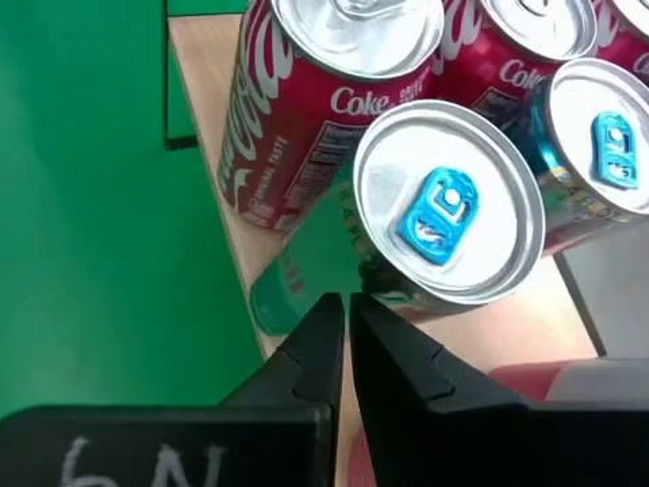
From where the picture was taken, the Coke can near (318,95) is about 125 millimeters away.
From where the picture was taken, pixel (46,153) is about 344 millimeters away.
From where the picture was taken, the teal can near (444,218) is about 104 millimeters away.
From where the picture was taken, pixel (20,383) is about 293 millimeters away.
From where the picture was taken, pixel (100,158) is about 357 millimeters away.
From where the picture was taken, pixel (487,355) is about 248 millimeters away.
